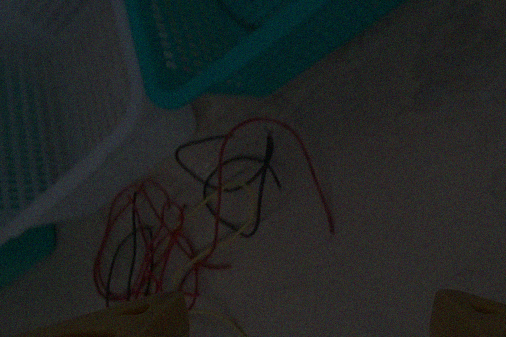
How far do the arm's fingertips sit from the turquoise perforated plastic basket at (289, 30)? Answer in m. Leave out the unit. 0.177
